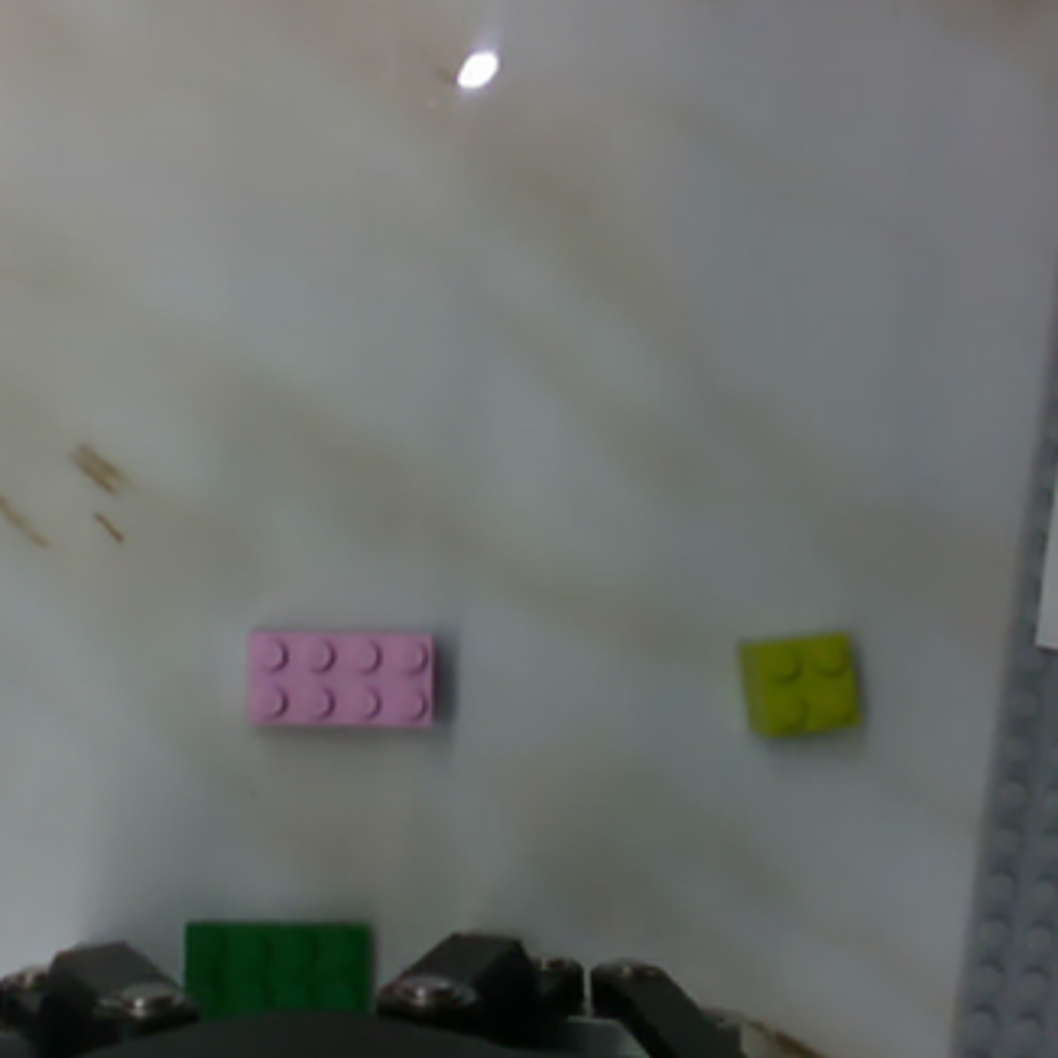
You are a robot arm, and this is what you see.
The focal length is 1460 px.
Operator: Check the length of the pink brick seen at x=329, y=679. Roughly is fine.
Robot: Best guess, 3 centimeters.
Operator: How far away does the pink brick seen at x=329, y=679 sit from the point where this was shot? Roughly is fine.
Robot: It's about 25 centimeters away.
